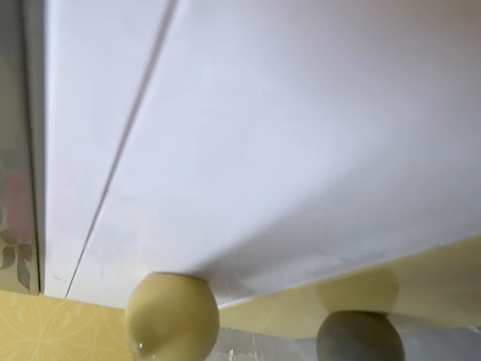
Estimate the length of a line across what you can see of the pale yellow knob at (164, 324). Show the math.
Real span ≈ 2.9 cm
Edges: (124, 324), (218, 324)
Apparent span = 218 - 124 = 94 px
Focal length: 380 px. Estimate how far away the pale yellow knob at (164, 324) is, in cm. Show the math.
Depth = focal length * real span / apparent span = 380 * 2.9 / 94 = 11.7 cm
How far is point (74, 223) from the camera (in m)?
0.100
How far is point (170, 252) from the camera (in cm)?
10.8
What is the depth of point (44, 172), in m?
0.075
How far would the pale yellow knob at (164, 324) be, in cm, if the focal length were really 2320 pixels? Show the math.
Depth = focal length * real span / apparent span = 2320 * 2.9 / 94 = 71.6 cm
